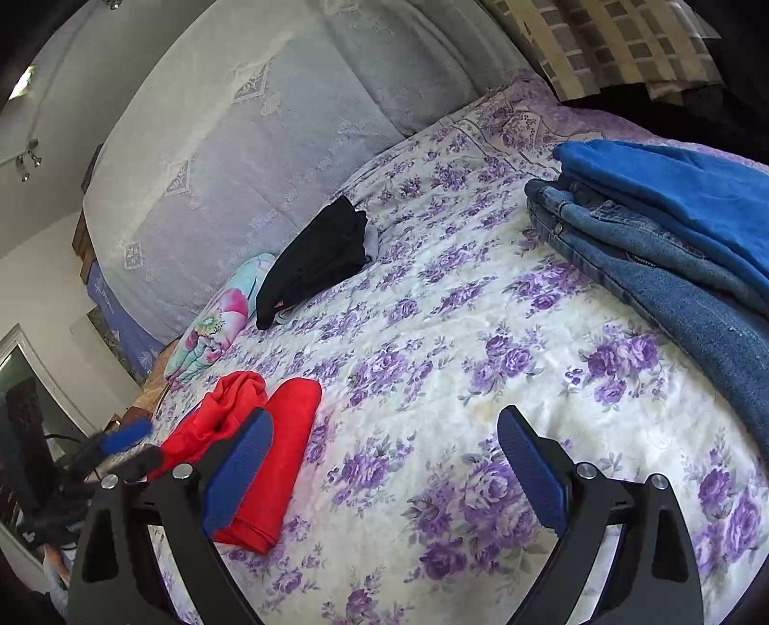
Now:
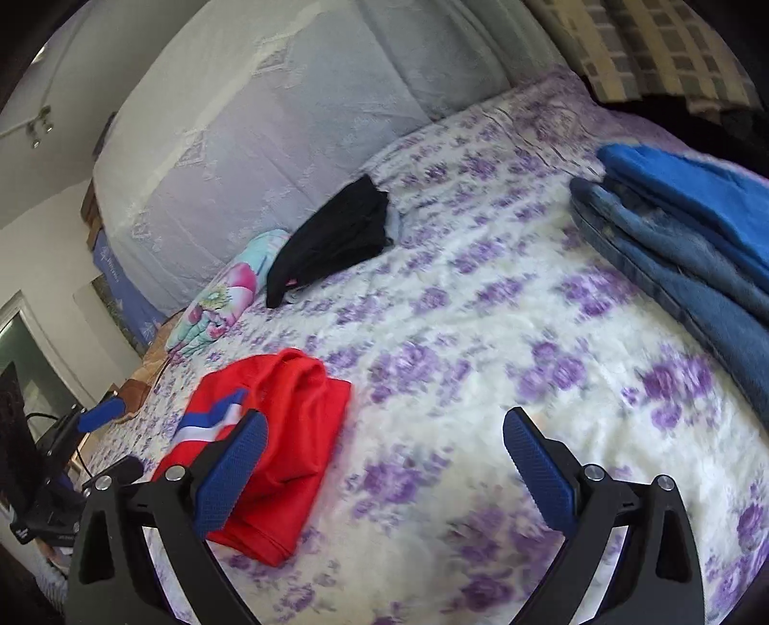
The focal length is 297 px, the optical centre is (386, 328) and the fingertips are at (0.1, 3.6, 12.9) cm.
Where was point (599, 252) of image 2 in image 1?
[554, 249]
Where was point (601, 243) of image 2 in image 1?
[553, 239]
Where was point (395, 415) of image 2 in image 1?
[369, 413]
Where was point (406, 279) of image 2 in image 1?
[383, 292]
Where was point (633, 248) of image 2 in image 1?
[581, 241]
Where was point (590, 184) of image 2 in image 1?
[544, 184]
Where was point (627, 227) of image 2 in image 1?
[575, 222]
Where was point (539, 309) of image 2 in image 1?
[495, 308]
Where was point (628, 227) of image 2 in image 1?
[576, 222]
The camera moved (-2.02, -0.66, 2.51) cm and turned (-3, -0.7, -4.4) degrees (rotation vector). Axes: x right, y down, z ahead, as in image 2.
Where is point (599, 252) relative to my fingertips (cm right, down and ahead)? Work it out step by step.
Same point in image 1: (554, 249)
Lens distortion: too large to triangulate
Estimated depth: about 19.0 cm
Right of the camera: about 17.3 cm
Down from the camera: about -6.1 cm
From the fingertips = (right, down, depth) - fingertips = (17.3, -6.1, 19.0) - (0.1, 3.6, 12.9) = (17.2, -9.7, 6.1) cm
Between the fingers? no
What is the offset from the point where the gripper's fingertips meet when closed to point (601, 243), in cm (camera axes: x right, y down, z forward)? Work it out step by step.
Same point in image 1: (553, 239)
Lens distortion: too large to triangulate
Estimated depth: about 17.9 cm
Right of the camera: about 16.8 cm
Down from the camera: about -6.6 cm
From the fingertips = (right, down, depth) - fingertips = (16.8, -6.6, 17.9) - (0.1, 3.6, 12.9) = (16.7, -10.2, 5.0) cm
Between the fingers? no
